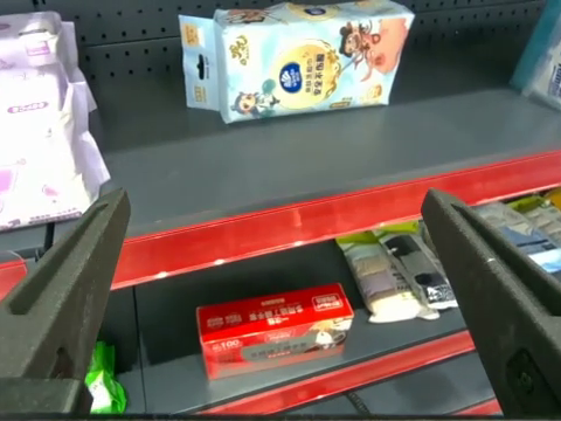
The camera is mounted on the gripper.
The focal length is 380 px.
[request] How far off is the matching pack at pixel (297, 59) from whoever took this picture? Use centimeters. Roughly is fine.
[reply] 40 centimeters
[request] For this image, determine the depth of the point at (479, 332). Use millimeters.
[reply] 101 millimeters
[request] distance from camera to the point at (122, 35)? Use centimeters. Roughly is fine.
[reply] 48 centimeters
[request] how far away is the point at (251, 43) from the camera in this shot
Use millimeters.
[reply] 379 millimeters
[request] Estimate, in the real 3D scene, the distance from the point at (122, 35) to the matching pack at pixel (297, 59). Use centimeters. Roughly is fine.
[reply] 24 centimeters
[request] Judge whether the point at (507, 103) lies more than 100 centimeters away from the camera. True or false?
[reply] false
